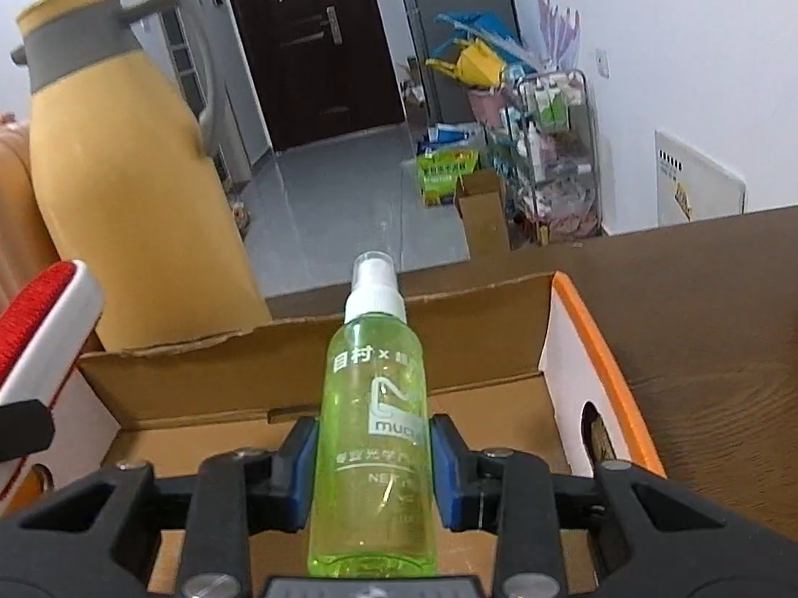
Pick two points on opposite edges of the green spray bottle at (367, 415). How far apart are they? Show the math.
Actual size ≈ 2.7 cm
Edge pixels: (320, 415), (427, 415)
Apparent size = 427 − 320 = 107 px
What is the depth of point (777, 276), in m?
0.34
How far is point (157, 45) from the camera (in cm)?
283.3
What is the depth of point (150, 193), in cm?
34.0
